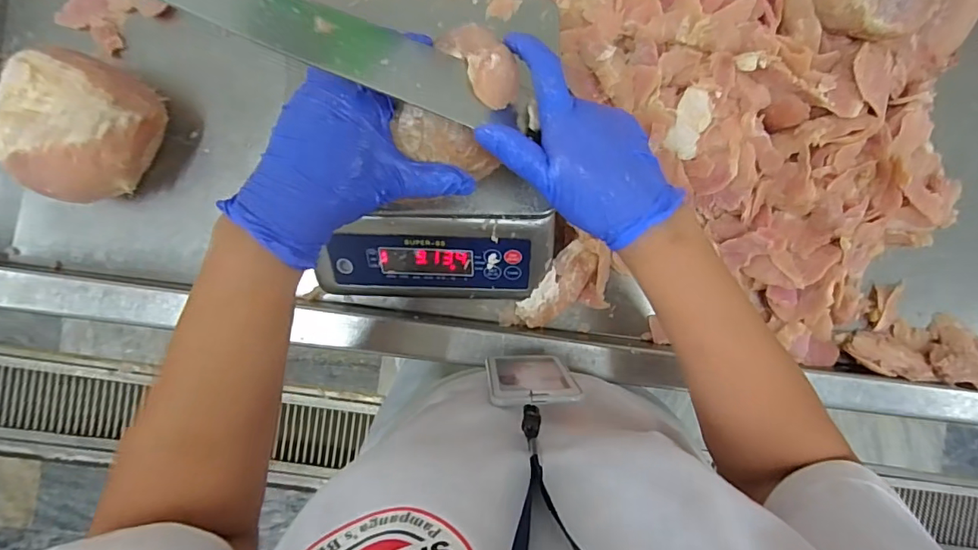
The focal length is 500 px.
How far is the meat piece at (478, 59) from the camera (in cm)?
32.3
